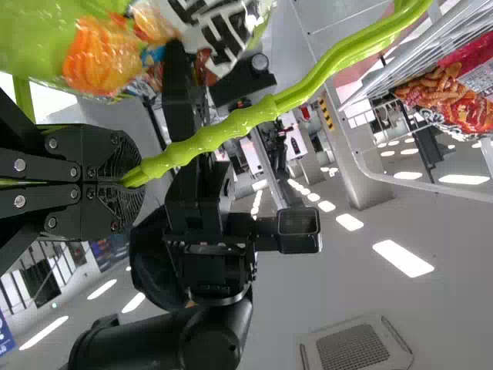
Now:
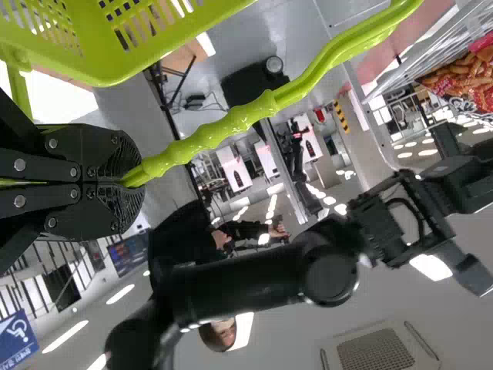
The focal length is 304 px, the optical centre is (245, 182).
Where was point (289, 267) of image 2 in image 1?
moved
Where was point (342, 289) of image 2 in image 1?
moved
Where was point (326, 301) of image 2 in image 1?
moved
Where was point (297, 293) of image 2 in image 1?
moved
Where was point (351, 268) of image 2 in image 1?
moved
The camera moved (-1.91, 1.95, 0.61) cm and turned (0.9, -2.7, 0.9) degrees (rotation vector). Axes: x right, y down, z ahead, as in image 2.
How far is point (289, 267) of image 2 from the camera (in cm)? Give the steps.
Match in image 1: it moved, so can't triangulate
Estimated depth: about 38.0 cm
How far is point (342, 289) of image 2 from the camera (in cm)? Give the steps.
Match in image 1: it moved, so can't triangulate
Estimated depth: about 36.3 cm
